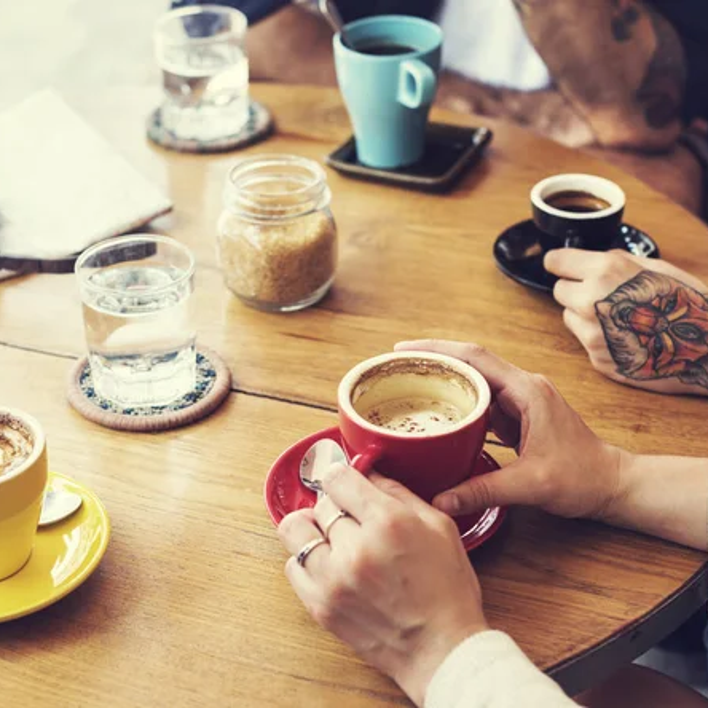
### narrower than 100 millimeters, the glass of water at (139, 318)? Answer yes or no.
Yes.

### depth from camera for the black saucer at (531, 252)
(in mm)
The depth is 1276 millimeters.

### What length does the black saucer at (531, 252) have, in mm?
It's about 121 millimeters long.

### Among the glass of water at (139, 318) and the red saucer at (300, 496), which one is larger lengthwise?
The red saucer comes out bigger.

